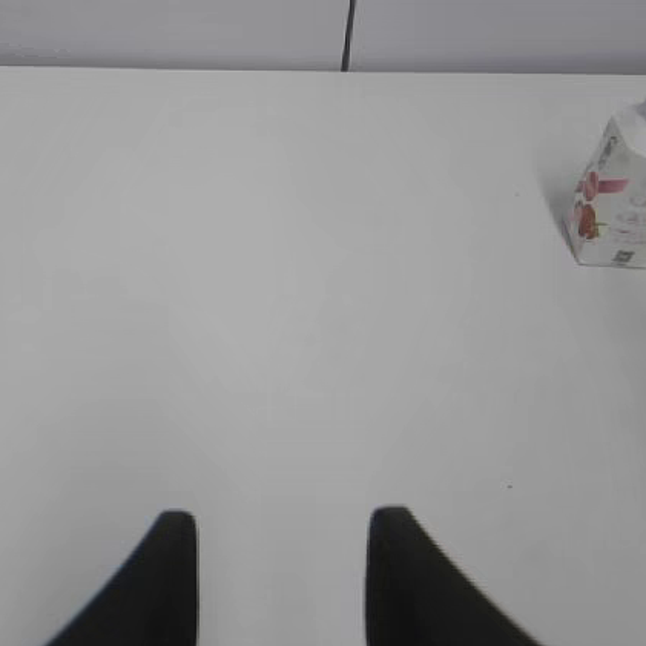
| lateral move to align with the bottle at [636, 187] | 21.0cm to the right |
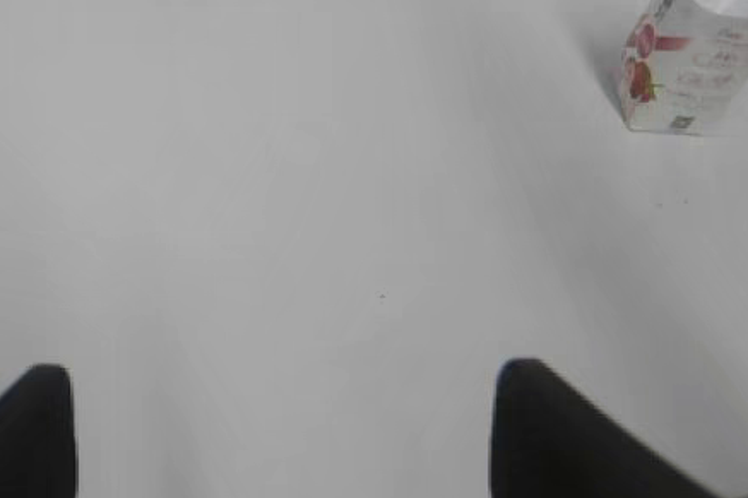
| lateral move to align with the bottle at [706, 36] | 20.2cm to the right |
